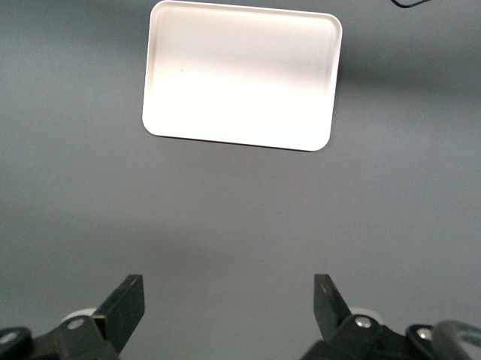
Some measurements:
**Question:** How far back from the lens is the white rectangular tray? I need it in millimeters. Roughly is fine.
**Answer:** Approximately 568 mm

